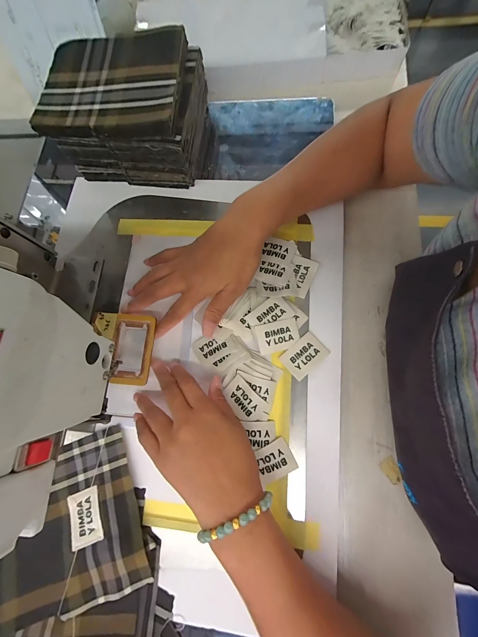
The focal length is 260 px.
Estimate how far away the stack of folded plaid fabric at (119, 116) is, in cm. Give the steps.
Opposite edges: (30, 117), (207, 117)
Actual size ≈ 23.6 cm
Size in the image = 207 - 30 = 177 px
Distance from the camera = focal length · actual size / size in the image = 260 · 23.6 / 177 = 34.7 cm
